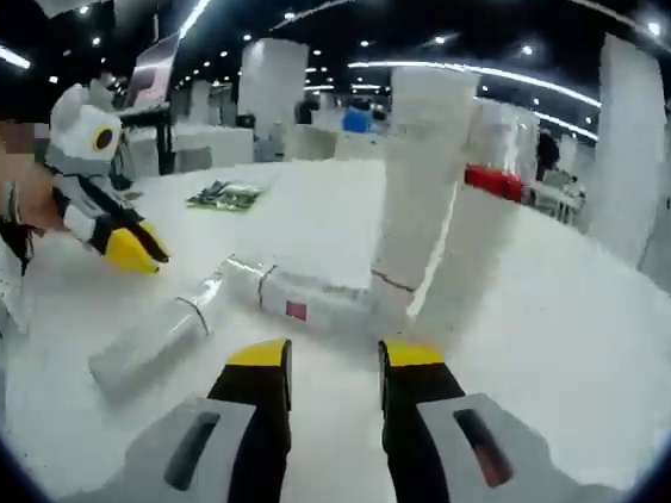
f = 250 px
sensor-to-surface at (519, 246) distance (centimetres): 42.1
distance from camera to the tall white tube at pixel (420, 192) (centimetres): 14.6
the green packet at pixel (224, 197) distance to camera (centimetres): 40.6
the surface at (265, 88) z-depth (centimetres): 383.3
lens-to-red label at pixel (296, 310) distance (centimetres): 18.7
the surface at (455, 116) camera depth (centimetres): 11.9
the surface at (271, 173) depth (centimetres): 61.4
